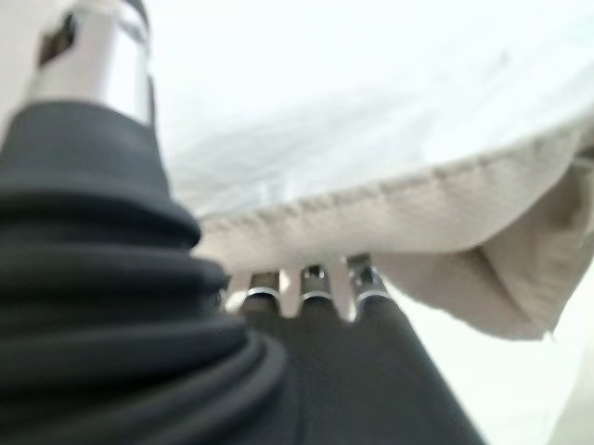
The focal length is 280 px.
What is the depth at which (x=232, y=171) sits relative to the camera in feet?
0.656

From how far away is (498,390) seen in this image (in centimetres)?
27.4

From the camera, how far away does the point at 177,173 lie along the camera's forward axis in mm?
199

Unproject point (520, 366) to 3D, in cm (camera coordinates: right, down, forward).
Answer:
(25.6, 14.7, 28.1)

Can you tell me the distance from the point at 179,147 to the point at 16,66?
0.402 feet

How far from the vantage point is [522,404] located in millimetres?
273

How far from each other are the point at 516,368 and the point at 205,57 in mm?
426

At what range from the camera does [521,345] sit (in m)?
0.284

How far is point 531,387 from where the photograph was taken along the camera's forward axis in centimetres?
27.8

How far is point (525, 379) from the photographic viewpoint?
280 mm

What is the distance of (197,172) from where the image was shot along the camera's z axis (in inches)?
7.88

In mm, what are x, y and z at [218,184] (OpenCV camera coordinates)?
(-39, -29, 199)

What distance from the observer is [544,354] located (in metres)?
0.287

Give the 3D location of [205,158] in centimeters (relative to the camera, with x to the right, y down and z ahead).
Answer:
(-4.9, -4.8, 20.2)

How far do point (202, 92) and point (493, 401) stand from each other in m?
0.402
